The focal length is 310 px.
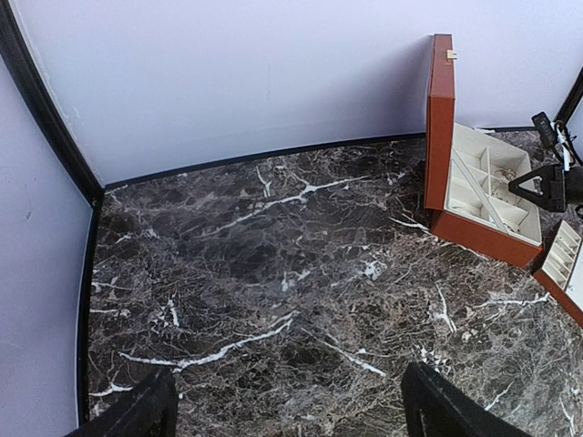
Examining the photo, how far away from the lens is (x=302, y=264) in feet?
1.355

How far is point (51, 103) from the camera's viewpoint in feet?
1.205

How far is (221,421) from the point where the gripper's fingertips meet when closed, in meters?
0.274

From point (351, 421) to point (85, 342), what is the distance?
1.172 ft

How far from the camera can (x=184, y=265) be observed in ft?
1.360

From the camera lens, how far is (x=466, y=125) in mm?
601

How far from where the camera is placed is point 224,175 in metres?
0.511

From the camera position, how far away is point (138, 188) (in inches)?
19.71

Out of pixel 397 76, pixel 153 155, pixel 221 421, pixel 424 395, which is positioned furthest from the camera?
pixel 153 155

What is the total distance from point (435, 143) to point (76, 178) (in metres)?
0.564

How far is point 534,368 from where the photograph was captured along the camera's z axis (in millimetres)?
299

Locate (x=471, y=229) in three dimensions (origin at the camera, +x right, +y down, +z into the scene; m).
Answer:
(0.265, 0.014, 0.387)

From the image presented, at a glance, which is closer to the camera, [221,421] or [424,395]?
[424,395]

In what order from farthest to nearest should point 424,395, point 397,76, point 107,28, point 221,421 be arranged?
point 397,76 > point 107,28 > point 221,421 > point 424,395

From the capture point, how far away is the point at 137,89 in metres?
0.406

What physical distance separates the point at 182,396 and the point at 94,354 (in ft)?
0.448

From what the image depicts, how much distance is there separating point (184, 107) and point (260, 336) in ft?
1.160

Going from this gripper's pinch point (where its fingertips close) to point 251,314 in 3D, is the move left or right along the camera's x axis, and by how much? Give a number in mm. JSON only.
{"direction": "left", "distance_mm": 42}

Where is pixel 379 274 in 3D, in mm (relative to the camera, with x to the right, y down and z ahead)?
(128, 73, 400)

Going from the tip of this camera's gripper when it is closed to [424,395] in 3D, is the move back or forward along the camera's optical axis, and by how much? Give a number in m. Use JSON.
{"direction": "back", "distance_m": 0.019}

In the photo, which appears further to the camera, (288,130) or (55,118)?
(288,130)

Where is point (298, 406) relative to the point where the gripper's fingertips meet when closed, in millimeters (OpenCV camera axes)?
(14, 153, 213)

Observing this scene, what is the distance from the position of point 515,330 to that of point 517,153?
33.6 centimetres

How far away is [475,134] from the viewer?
1.616 ft

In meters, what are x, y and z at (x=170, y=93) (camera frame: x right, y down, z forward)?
(-0.171, -0.191, 0.426)

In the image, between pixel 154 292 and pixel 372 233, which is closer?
pixel 154 292

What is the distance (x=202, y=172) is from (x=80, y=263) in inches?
10.45
